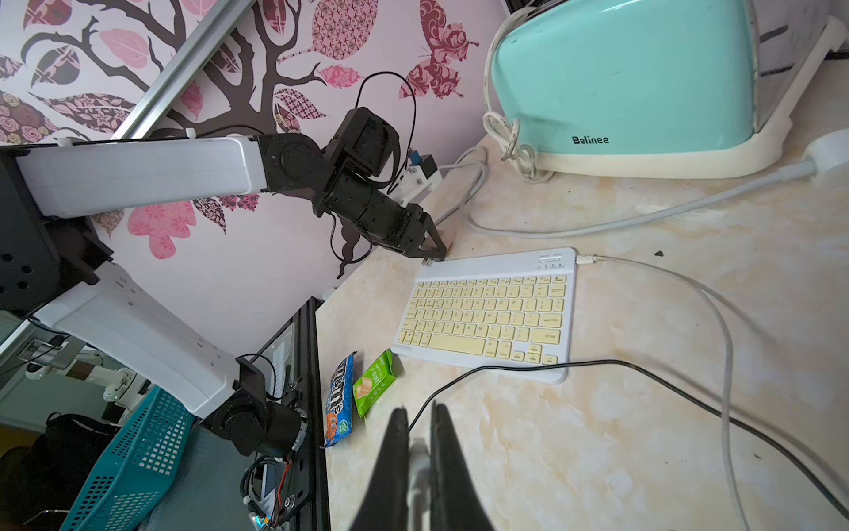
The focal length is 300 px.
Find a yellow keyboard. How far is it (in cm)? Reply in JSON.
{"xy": [493, 316], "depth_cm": 37.3}
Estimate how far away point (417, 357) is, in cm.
41.5
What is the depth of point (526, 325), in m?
0.34
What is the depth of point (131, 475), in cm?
57.4
